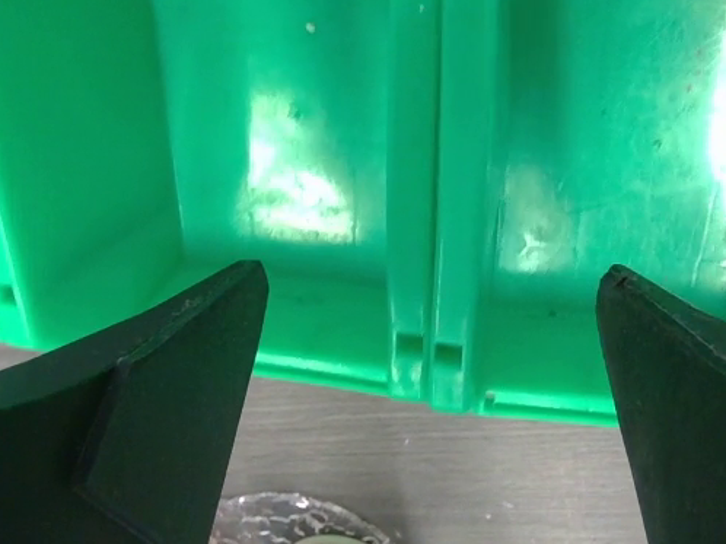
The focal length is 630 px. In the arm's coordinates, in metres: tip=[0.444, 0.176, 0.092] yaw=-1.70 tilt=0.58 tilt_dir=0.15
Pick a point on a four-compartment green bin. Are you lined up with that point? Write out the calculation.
Four-compartment green bin: at (443, 73)
Spot straight below the gripper: (435, 257)
Gap right in the image ≈ 0.004 m
Gap up in the image ≈ 0.047 m
Image right, in the arm's axes = (cos(yaw), sin(yaw)) = (cos(-1.70), sin(-1.70)) = (-0.129, -0.992)
Image up, in the arm's axes = (-sin(yaw), cos(yaw)) = (0.992, -0.129)
Move = gap right × image right + gap up × image up = 0.004 × (-0.129, -0.992) + 0.047 × (0.992, -0.129) = (0.046, -0.010) m
New position = tip + move = (0.444, 0.176) + (0.046, -0.010) = (0.490, 0.166) m
Length of the move = √(0.046² + (-0.010)²) = 0.047 m
Lined up (within 0.02 m)? 0.047 ≥ 0.02, so no
